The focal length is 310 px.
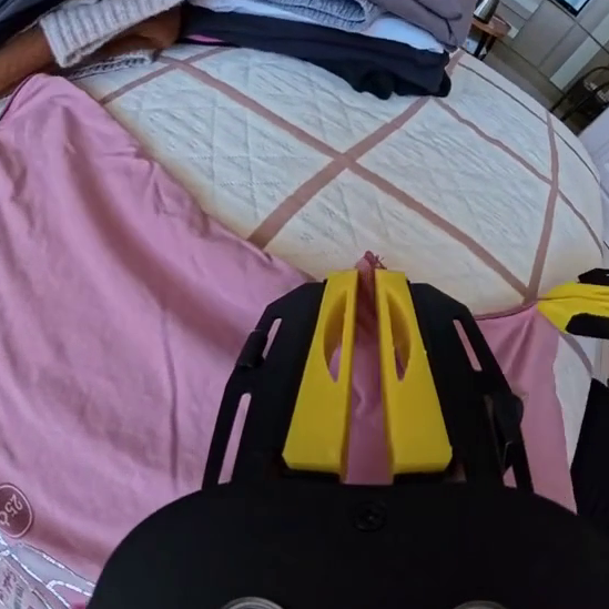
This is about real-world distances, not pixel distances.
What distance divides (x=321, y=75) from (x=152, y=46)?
0.191m

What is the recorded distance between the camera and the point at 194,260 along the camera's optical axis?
17.6 centimetres

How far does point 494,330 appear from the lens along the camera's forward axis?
0.684 ft

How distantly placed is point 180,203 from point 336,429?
0.173 meters

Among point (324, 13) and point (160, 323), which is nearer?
point (160, 323)

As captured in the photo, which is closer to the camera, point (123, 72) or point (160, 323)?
point (160, 323)

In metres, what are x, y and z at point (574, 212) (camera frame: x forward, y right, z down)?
(0.299, 0.357, -0.119)

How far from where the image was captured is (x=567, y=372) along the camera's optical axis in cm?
22.1

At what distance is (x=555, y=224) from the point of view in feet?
0.911

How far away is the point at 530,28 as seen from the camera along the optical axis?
5.734ft

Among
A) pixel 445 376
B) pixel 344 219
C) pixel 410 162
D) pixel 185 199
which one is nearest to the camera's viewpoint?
pixel 445 376

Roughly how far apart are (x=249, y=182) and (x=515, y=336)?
9.53 inches

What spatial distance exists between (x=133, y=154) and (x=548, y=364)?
1.227 feet

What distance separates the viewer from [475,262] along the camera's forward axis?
0.231 m

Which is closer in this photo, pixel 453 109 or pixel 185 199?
pixel 185 199

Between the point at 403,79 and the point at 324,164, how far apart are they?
170 millimetres

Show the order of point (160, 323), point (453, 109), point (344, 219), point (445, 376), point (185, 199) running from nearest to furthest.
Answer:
point (445, 376), point (160, 323), point (185, 199), point (344, 219), point (453, 109)

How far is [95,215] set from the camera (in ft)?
0.577

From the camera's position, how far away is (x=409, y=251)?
0.731ft

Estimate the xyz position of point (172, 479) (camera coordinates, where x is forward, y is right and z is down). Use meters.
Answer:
(0.139, -0.069, 0.088)

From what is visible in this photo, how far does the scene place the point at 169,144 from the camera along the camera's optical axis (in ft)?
0.709

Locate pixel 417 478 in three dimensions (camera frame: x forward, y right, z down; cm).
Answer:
(5.9, 2.3, 3.9)

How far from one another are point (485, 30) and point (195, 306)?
232.9 centimetres
